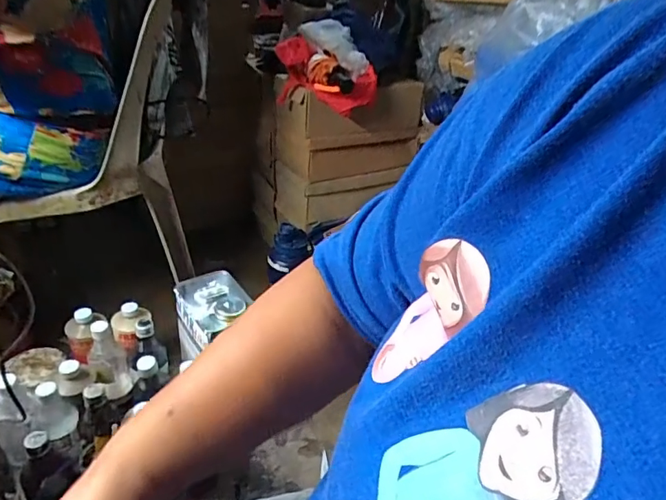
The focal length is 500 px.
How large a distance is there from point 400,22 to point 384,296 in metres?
1.07

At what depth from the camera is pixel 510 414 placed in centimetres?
17.6

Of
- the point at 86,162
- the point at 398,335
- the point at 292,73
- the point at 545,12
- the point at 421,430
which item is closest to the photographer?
the point at 421,430

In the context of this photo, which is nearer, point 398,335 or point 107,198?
point 398,335

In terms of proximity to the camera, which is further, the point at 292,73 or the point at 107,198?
the point at 292,73

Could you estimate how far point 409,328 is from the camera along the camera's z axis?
0.852 feet

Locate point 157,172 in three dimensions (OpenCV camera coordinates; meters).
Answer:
(-0.376, -0.166, 1.081)

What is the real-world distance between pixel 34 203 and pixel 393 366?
0.80 metres

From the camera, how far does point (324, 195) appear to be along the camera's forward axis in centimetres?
119.8

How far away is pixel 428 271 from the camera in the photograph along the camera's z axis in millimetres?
225

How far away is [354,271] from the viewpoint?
31.3cm

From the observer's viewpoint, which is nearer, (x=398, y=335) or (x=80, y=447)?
(x=398, y=335)

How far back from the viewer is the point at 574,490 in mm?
154

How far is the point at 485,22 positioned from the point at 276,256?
0.63 meters

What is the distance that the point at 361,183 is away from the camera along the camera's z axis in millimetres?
1225

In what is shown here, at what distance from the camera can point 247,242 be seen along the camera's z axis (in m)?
1.53

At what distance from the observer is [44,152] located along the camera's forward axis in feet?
2.58

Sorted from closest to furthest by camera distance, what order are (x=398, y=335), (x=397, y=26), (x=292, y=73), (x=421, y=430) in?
(x=421, y=430) < (x=398, y=335) < (x=292, y=73) < (x=397, y=26)

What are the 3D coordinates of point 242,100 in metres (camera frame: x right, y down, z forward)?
(-0.211, -0.348, 1.174)

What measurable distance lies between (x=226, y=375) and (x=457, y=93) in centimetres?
109.8

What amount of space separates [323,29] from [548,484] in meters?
1.12

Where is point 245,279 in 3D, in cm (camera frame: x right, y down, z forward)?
(-27.6, 9.4, 158.4)

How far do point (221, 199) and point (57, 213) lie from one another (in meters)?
0.55
